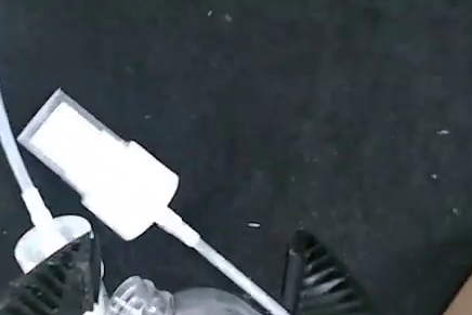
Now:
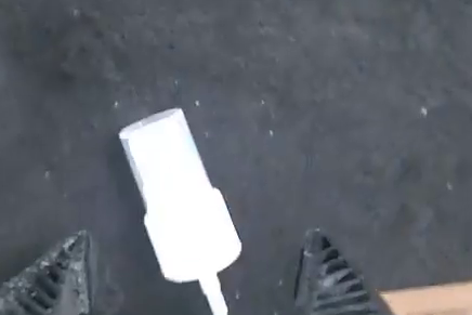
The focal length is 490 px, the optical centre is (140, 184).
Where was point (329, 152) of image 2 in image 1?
out of view
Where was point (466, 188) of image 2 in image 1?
out of view
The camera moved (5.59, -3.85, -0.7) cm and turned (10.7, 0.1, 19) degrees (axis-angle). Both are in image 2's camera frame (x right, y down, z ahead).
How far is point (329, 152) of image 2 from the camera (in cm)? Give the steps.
In image 1: out of view, so can't triangulate
Estimated depth ≈ 14.8 cm
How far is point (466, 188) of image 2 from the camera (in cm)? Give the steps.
In image 1: out of view, so can't triangulate
Estimated depth ≈ 15.6 cm
